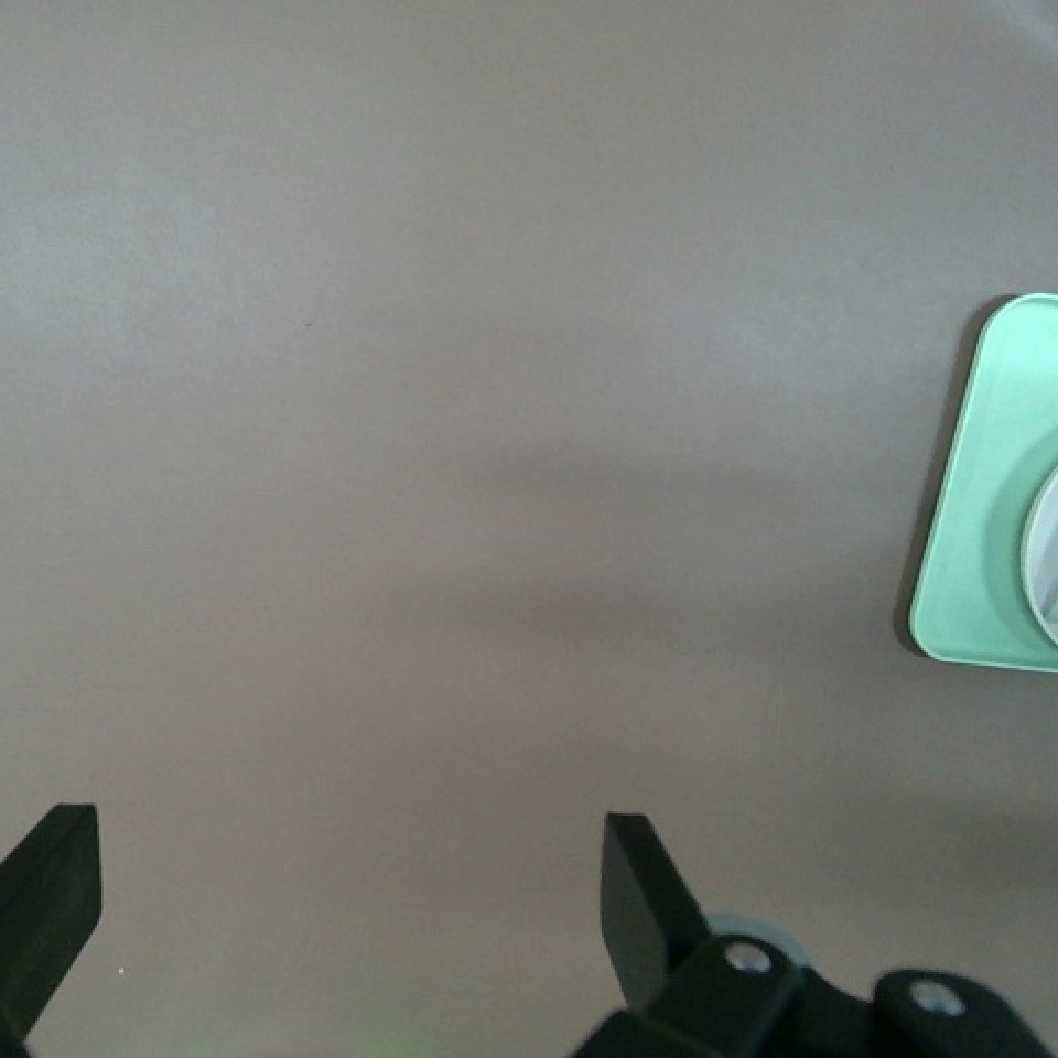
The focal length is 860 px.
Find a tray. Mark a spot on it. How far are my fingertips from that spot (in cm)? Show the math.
Where the fingertips would meet: pixel (352, 861), depth ~ 16.4 cm
Tray: pixel (1032, 402), depth ~ 60.3 cm
Forward = object depth - fingertip depth = 60.3 - 16.4 = 43.9 cm
Right of the fingertips ~ 45.7 cm
Down from the fingertips ~ -15.9 cm
Straight-line distance = sqrt(forward**2 + right**2 + down**2) = sqrt(43.9**2 + 45.7**2 + (-15.9)**2) = 65.3 cm
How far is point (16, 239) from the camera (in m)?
0.554
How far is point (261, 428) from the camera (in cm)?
58.3
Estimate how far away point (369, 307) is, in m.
0.573
